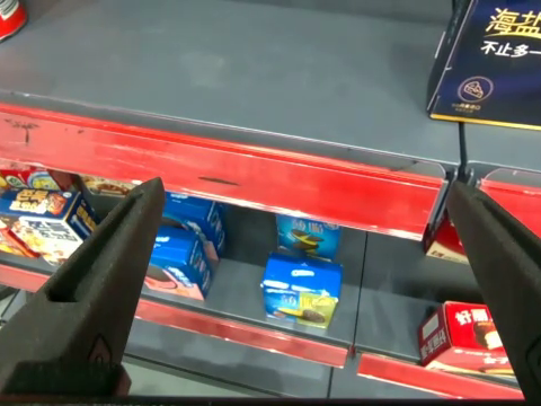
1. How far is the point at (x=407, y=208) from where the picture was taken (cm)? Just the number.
20.7
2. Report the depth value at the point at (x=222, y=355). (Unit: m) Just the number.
0.875
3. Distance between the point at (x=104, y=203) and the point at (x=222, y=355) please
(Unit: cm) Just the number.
45.2
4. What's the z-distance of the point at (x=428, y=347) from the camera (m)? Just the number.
0.493
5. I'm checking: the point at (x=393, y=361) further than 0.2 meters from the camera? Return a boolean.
True
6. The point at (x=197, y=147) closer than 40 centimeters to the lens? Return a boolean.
True
